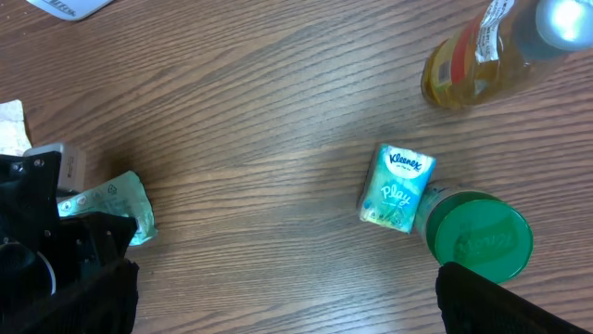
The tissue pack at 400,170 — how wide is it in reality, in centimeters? 4.9 cm
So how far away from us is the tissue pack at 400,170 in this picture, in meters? 0.266 m
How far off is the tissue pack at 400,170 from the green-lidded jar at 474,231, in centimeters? 7.6 cm
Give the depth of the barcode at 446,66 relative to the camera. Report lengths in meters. 0.220 m
